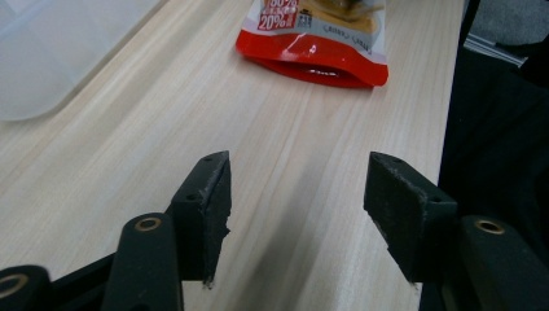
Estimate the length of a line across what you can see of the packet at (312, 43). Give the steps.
Physical size ≈ 9.8 cm
Edge pixels: (236, 43), (383, 43)
Apparent size = 383 - 236 = 147 px
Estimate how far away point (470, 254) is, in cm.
5.8
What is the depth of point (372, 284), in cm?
12.7
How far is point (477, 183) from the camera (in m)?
0.241
